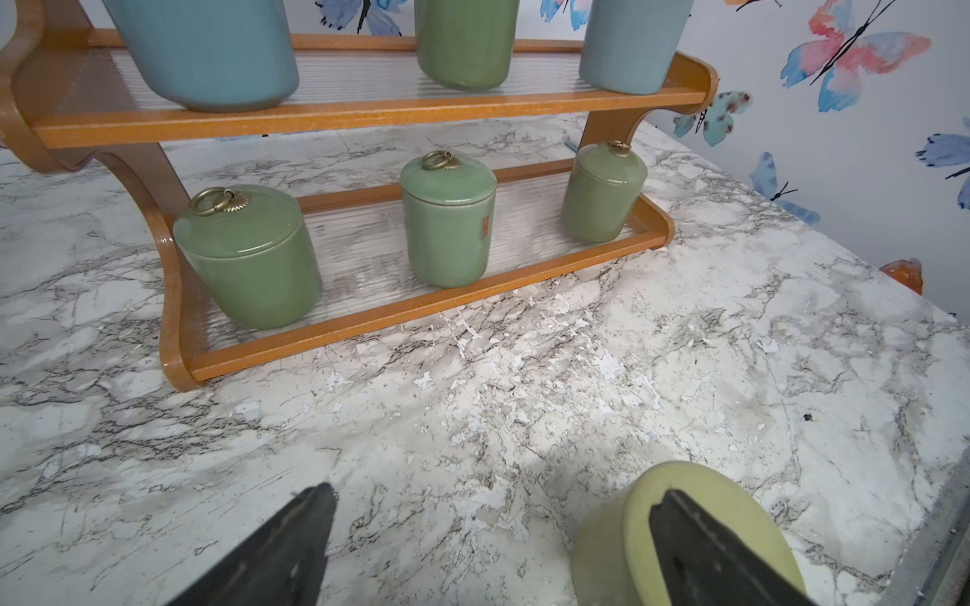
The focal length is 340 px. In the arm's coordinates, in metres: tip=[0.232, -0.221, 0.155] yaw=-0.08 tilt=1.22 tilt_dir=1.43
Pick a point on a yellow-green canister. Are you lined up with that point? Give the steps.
Yellow-green canister: pixel (240, 232)
Where the gripper would land if lowered vertically: (455, 576)
Error right in the picture ~ -0.153 m
Error up in the picture ~ 0.154 m
Picture right, in the arm's axes = (cos(yaw), sin(yaw)) = (cos(-0.08), sin(-0.08)) = (0.997, -0.080)
Picture up, in the arm's axes = (-sin(yaw), cos(yaw)) = (0.080, 0.997)
Move = error right * picture right + error up * picture up = -0.153 * (0.997, -0.080) + 0.154 * (0.080, 0.997) = (-0.140, 0.166) m
New position = tip + move = (0.232, -0.221) + (-0.140, 0.166) = (0.092, -0.055) m
Distance to move = sqrt((-0.140)**2 + 0.166**2) = 0.217 m
Lined up (within 0.02 m)? 0.217 >= 0.02, so no
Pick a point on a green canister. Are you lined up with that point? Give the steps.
Green canister: pixel (608, 178)
Where the gripper would land if lowered vertically: (455, 576)
Error right in the picture ~ 0.126 m
Error up in the picture ~ 0.287 m
Picture right, in the arm's axes = (cos(yaw), sin(yaw)) = (cos(-0.08), sin(-0.08)) = (0.997, -0.080)
Picture up, in the arm's axes = (-sin(yaw), cos(yaw)) = (0.080, 0.997)
Move = error right * picture right + error up * picture up = 0.126 * (0.997, -0.080) + 0.287 * (0.080, 0.997) = (0.149, 0.276) m
New position = tip + move = (0.232, -0.221) + (0.149, 0.276) = (0.381, 0.055) m
Distance to move = sqrt(0.149**2 + 0.276**2) = 0.314 m
Lined up (within 0.02 m)? 0.314 >= 0.02, so no
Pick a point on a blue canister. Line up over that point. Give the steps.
Blue canister: pixel (210, 51)
Where the gripper would land if lowered vertically: (455, 576)
Error right in the picture ~ -0.140 m
Error up in the picture ~ 0.168 m
Picture right, in the arm's axes = (cos(yaw), sin(yaw)) = (cos(-0.08), sin(-0.08)) = (0.997, -0.080)
Picture up, in the arm's axes = (-sin(yaw), cos(yaw)) = (0.080, 0.997)
Move = error right * picture right + error up * picture up = -0.140 * (0.997, -0.080) + 0.168 * (0.080, 0.997) = (-0.126, 0.179) m
New position = tip + move = (0.232, -0.221) + (-0.126, 0.179) = (0.106, -0.042) m
Distance to move = sqrt((-0.126)**2 + 0.179**2) = 0.219 m
Lined up to begin with (within 0.02 m)? 0.219 >= 0.02, so no
